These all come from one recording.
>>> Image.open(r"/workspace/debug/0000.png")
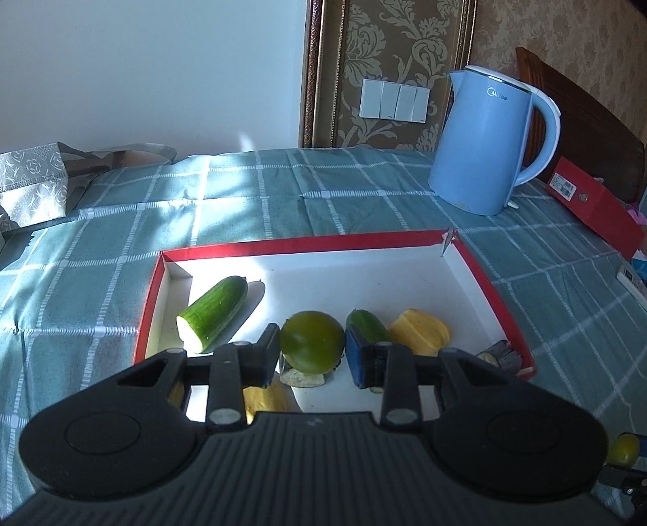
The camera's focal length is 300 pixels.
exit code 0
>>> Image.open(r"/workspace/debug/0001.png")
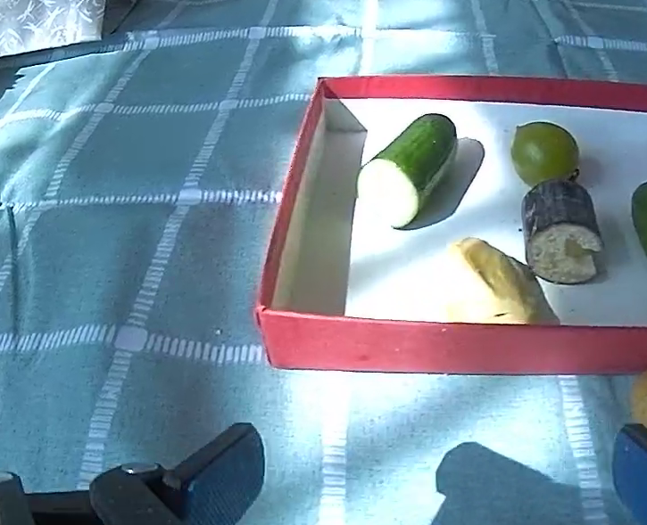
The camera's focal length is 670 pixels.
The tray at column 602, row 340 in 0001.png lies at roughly 22.8cm from the camera.
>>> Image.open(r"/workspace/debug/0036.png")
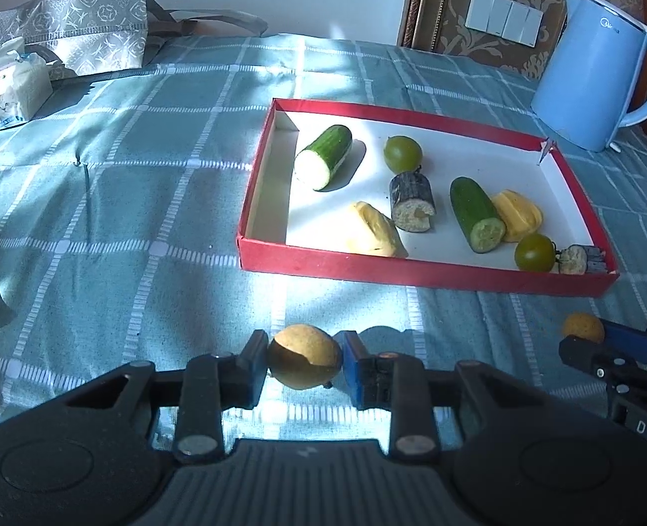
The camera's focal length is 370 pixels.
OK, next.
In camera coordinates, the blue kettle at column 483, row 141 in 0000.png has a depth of 38.5cm.
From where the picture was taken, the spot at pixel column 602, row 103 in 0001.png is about 36.1cm away.
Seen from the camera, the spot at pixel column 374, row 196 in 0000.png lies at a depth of 44.2cm.
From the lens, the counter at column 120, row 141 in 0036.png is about 32.2cm away.
